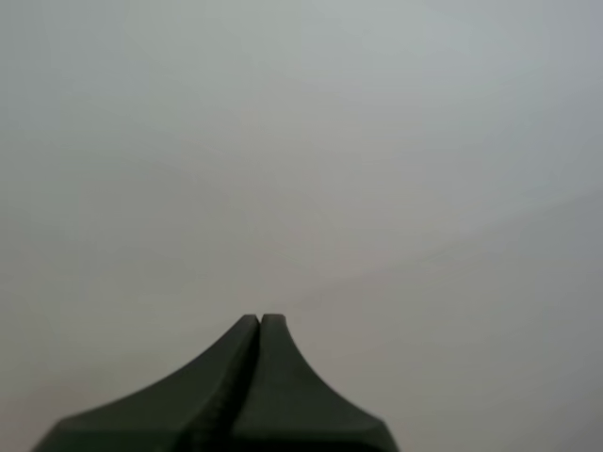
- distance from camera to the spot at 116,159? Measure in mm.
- Depth: 287 millimeters.
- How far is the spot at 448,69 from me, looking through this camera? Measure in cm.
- It's roughly 26.7 centimeters from the lens.
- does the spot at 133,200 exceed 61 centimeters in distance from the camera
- No.
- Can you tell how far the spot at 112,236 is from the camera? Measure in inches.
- About 12.0 inches.
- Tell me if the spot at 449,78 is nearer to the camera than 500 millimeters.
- Yes.
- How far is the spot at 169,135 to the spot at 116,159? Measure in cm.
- Straight line: 4.8 centimeters.
